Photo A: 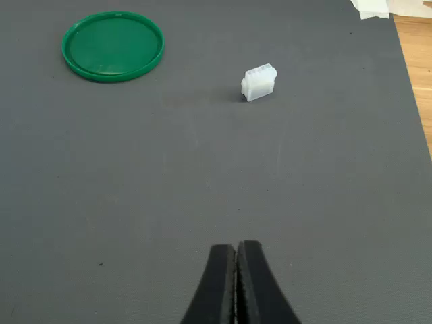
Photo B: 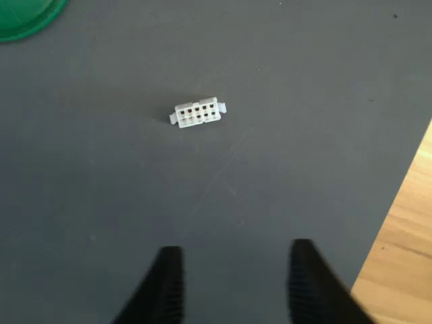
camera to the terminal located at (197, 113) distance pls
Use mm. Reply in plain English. The distance between the lens and the terminal located at (197, 113) is 225 mm.
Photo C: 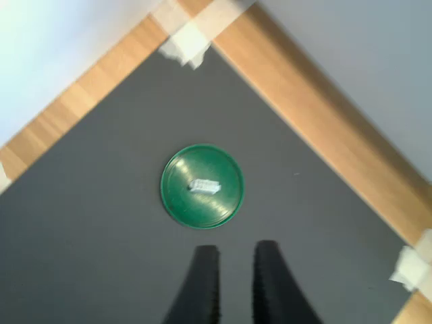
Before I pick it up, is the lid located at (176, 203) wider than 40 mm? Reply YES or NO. YES
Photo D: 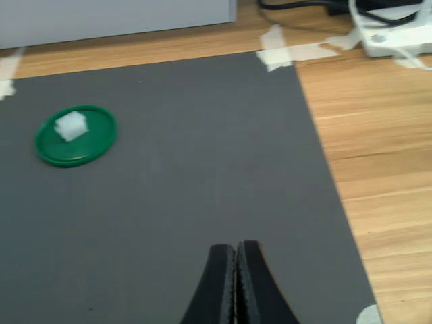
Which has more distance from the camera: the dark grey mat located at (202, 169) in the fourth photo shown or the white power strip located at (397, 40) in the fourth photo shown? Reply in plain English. Depth comparison of the white power strip located at (397, 40) in the fourth photo shown and the dark grey mat located at (202, 169) in the fourth photo shown: the farther is the white power strip.
